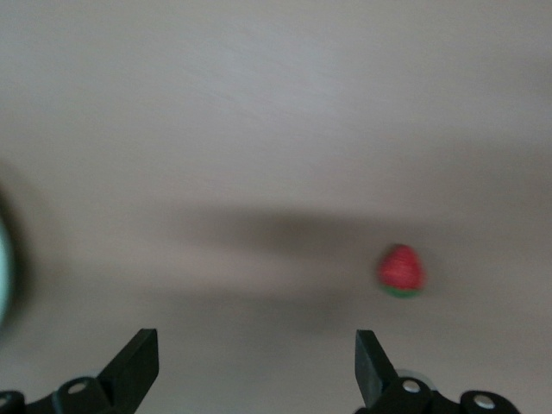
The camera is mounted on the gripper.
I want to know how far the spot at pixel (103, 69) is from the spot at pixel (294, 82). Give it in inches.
5.5 in

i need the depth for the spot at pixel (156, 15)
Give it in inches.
9.2 in

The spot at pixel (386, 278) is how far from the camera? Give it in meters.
0.244 m

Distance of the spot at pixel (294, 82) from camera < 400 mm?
Yes

